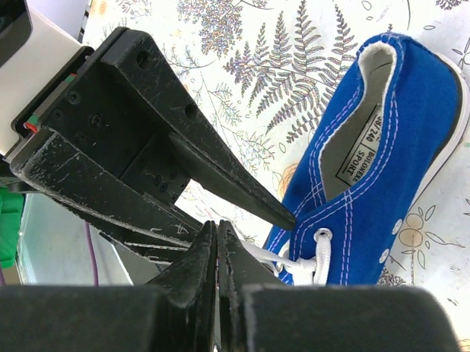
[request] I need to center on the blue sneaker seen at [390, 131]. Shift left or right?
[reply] right
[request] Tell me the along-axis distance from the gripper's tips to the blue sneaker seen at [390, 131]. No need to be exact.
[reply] 0.03 meters
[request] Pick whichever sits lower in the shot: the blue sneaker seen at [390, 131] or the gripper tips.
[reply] the gripper tips
